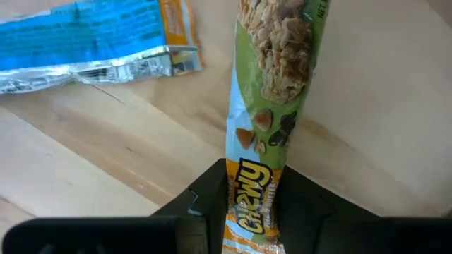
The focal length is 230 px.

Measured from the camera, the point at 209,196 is 2.7 inches away.
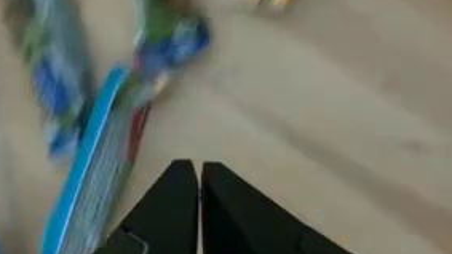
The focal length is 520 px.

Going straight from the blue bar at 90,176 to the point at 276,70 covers 4.3 inches.
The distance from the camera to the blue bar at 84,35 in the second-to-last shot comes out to 4.0 inches.
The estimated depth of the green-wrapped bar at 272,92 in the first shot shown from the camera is 2.8 inches.
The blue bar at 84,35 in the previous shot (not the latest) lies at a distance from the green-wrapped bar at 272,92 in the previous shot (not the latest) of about 3.5 inches.
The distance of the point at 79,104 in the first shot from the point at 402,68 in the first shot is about 6.6 inches.
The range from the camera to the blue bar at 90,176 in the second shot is 9.9 inches.
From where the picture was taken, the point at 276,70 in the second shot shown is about 10.8 inches away.
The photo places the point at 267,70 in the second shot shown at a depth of 10.8 inches.
